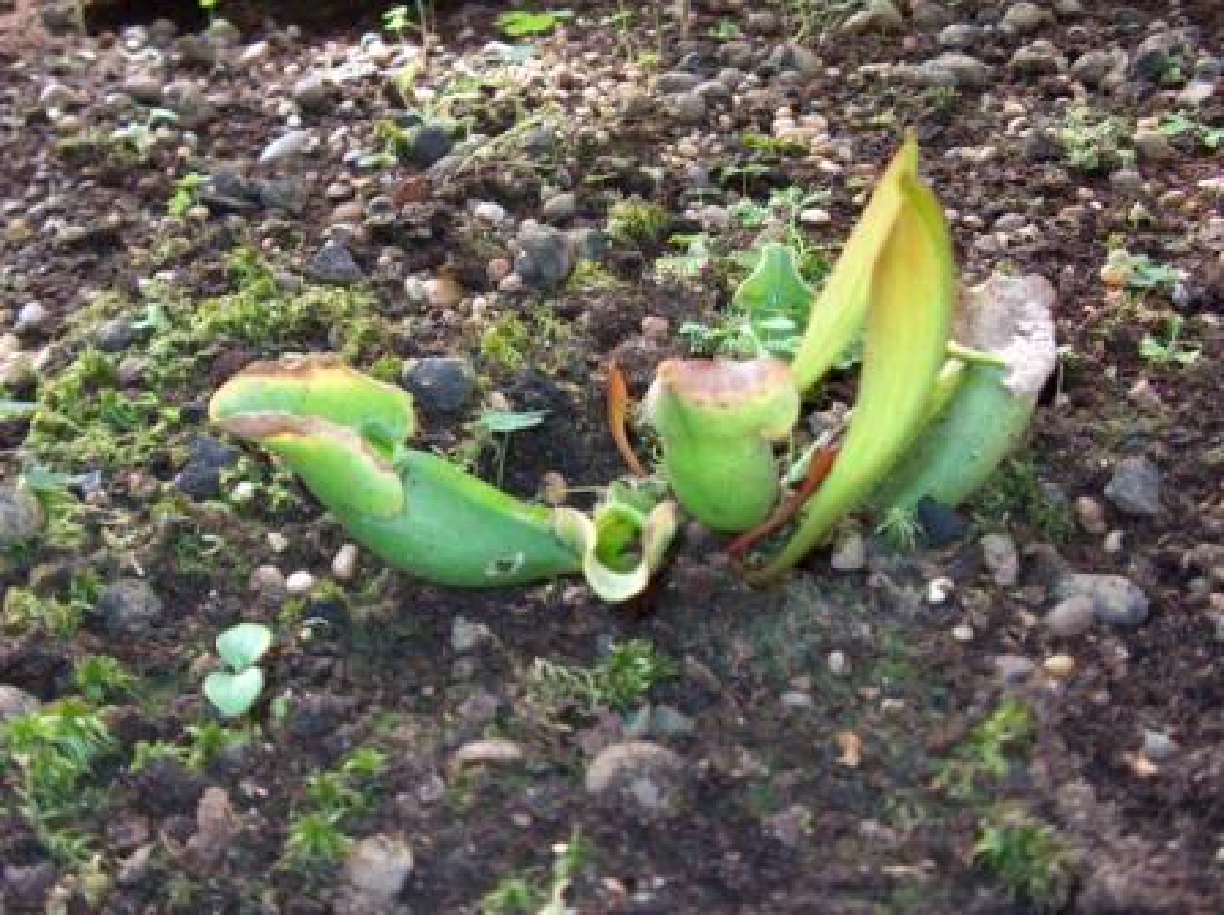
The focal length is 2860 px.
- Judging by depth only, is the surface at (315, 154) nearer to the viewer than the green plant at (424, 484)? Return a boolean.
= false
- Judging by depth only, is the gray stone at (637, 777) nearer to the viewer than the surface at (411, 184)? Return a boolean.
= true
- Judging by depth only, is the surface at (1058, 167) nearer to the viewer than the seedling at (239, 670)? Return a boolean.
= false
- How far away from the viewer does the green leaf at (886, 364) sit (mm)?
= 528
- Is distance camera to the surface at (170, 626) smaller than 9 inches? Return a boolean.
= false
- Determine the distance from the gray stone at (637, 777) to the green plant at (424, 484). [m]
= 0.072
